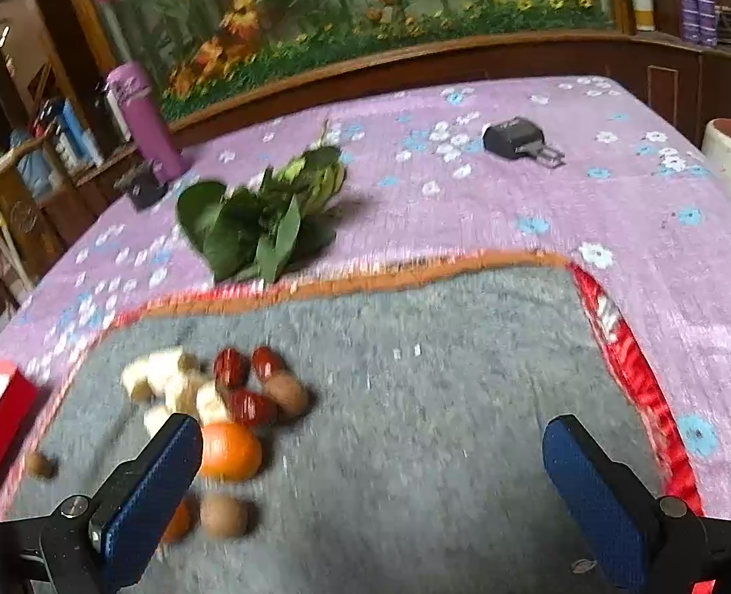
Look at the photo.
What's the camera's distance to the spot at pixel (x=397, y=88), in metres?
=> 1.183 m
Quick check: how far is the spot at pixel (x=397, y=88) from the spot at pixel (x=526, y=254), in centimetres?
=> 114.8 cm
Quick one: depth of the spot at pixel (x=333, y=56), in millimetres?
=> 1187 mm
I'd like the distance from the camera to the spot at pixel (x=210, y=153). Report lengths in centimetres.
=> 67.8 cm
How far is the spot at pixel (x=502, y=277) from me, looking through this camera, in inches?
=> 8.8 in
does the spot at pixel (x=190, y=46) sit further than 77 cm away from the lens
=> yes
